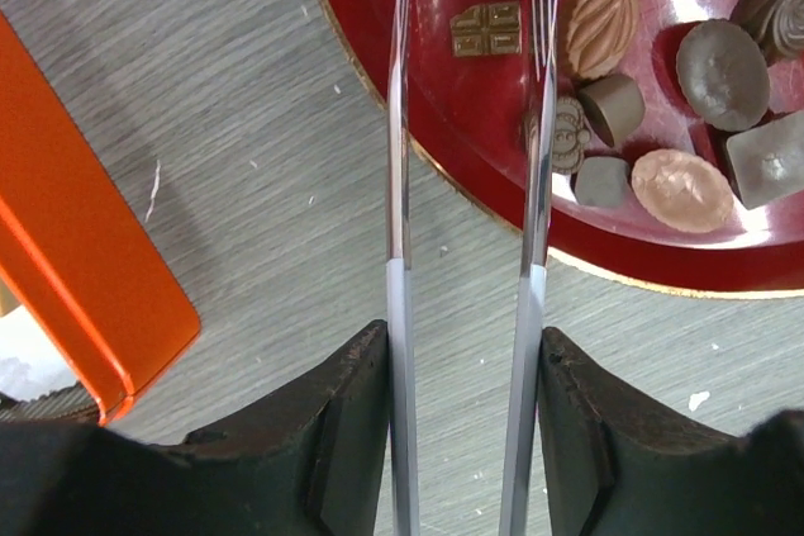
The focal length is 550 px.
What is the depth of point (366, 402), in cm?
10.8
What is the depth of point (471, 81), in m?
0.190
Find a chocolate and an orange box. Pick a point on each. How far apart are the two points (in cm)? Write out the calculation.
Chocolate: at (722, 72), depth ≈ 17.1 cm
Orange box: at (25, 186), depth ≈ 17.1 cm
Offset across the image ≈ 22.3 cm
Depth offset = 17.1 − 17.1 = 0.0 cm
Distance = √(offset across the image² + depth offset²) = √(22.3² + 0.0²) = 22.3 cm
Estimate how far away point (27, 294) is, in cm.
16.1
